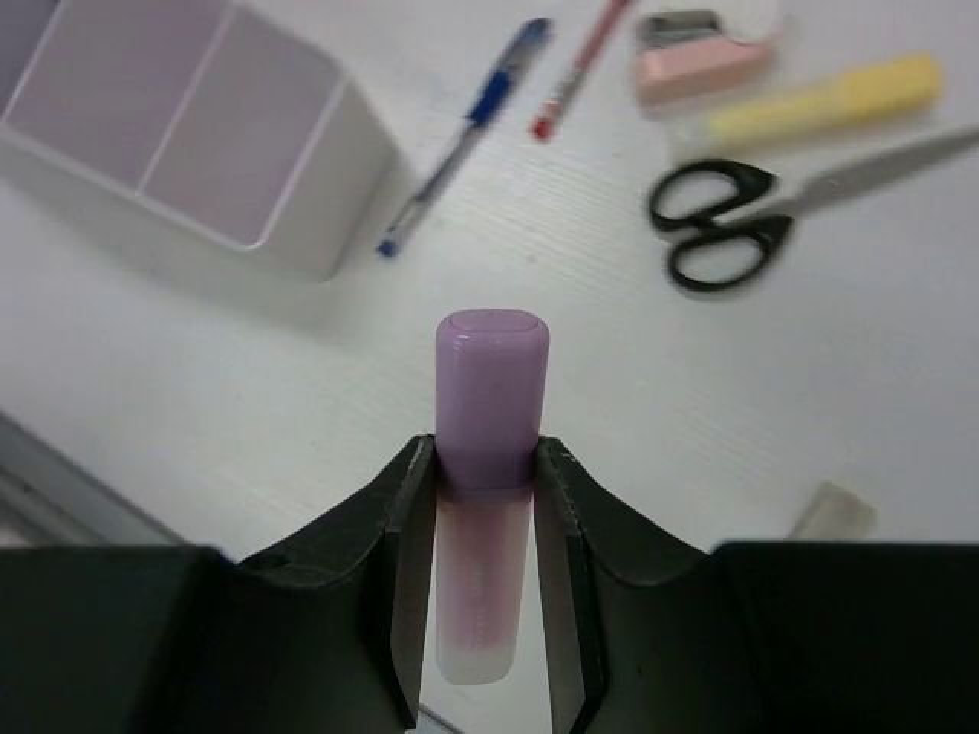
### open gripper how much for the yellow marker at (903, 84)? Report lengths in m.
Looks like 0.021 metres.

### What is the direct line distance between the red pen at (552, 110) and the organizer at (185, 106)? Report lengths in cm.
Straight line: 17.2 centimetres.

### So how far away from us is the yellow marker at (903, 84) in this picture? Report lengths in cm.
About 26.5 centimetres from the camera.

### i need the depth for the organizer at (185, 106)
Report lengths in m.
It's roughly 0.245 metres from the lens.

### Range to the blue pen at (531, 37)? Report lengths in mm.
That's 312 millimetres.

